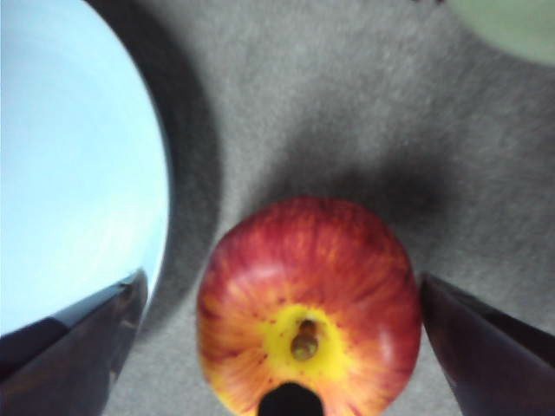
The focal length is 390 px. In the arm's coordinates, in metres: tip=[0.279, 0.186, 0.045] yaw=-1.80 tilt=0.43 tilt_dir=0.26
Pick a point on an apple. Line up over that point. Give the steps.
Apple: at (307, 302)
Where the gripper would land: (283, 282)
Offset right in the image ≈ 0.012 m
Offset up in the image ≈ 0.000 m
Image right, in the arm's axes = (cos(yaw), sin(yaw)) = (cos(-1.80), sin(-1.80)) = (-0.227, -0.974)
Image up, in the arm's axes = (-sin(yaw), cos(yaw)) = (0.974, -0.227)
Move = offset right * image right + offset up * image up = 0.012 * (-0.227, -0.974) + 0.000 * (0.974, -0.227) = (-0.003, -0.012) m
New position = tip + move = (0.279, 0.186) + (-0.003, -0.012) = (0.276, 0.174) m
Distance to move = sqrt((-0.003)^2 + (-0.012)^2) = 0.012 m
Lined up before the move (within 0.02 m)? 0.012 < 0.02, so yes
